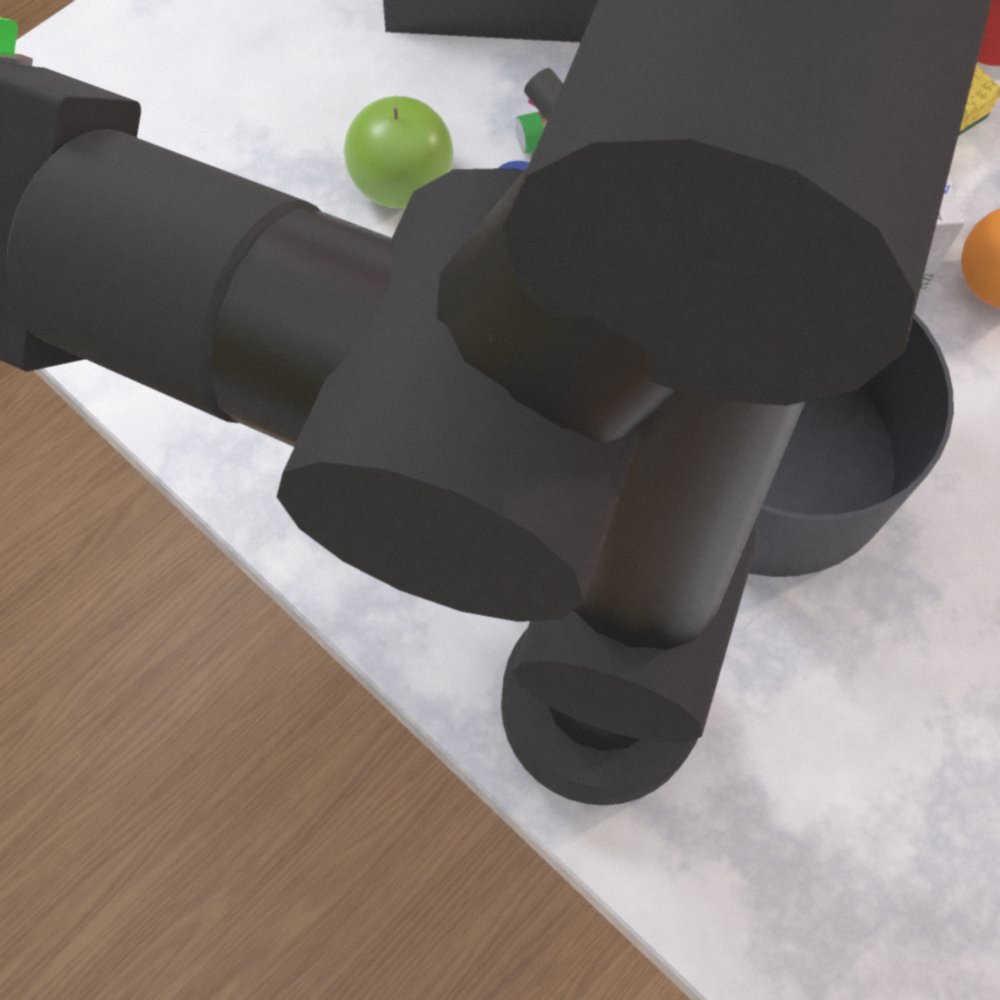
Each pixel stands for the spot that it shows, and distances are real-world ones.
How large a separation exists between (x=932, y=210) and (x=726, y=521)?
17.4 centimetres

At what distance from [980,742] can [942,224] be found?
0.319 meters

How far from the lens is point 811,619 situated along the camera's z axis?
758 mm

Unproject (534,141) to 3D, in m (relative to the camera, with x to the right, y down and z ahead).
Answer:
(0.024, -0.250, 0.878)

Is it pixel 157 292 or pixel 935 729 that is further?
pixel 935 729

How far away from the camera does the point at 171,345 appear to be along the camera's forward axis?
13.80 inches

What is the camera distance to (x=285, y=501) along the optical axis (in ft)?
1.118

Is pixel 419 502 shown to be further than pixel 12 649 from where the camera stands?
No

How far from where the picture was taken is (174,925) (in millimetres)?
1413

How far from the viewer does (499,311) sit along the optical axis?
11.80 inches

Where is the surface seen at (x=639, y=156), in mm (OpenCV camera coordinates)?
(26, -64, 233)

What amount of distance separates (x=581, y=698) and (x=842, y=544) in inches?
9.56

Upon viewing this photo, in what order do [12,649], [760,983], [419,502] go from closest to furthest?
1. [419,502]
2. [760,983]
3. [12,649]

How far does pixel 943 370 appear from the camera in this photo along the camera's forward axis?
0.722 m

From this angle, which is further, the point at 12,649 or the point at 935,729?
the point at 12,649

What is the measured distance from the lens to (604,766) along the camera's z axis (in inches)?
26.93

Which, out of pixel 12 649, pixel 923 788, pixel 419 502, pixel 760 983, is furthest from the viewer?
pixel 12 649

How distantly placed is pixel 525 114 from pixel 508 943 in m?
0.936

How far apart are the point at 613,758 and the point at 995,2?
0.596 m

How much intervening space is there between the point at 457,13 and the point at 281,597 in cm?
45.6

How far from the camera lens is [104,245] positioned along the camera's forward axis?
1.154 ft

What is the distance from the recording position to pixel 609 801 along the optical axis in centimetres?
69.5

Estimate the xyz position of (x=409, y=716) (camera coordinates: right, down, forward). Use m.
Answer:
(-0.052, 0.125, 0.728)
